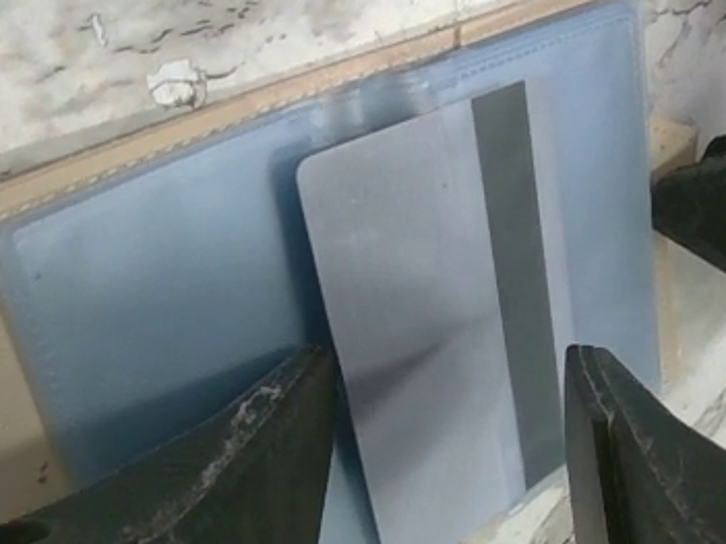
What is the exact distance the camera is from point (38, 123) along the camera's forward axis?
12.3 cm

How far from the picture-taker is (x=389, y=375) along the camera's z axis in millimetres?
158

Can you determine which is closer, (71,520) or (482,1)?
(71,520)

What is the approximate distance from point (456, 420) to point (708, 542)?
0.344ft

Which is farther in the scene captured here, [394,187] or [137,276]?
[394,187]

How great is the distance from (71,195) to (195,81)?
2.5 centimetres

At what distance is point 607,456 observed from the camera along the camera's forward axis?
0.339ft

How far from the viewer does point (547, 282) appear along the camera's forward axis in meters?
0.179

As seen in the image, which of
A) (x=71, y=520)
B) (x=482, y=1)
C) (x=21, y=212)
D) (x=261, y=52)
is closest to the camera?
(x=71, y=520)

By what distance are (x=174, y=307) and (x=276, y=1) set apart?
0.049 metres

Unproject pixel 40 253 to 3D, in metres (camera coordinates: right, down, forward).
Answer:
(-0.040, -0.002, 0.121)

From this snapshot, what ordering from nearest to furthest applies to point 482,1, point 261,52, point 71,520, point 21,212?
point 71,520 < point 21,212 < point 261,52 < point 482,1

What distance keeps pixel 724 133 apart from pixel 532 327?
0.317ft

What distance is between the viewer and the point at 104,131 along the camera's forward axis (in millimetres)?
128

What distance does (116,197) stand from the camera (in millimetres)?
126

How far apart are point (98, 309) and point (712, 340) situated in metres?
0.183

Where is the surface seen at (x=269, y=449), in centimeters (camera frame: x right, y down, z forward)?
(-1.0, 2.0, 10.6)

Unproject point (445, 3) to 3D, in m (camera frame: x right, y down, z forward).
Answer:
(0.015, -0.049, 0.161)

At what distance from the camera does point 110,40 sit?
126 mm

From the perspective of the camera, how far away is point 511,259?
0.560 feet

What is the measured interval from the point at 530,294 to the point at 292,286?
2.13 inches

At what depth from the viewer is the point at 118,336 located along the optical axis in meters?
0.130

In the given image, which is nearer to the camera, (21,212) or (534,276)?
(21,212)
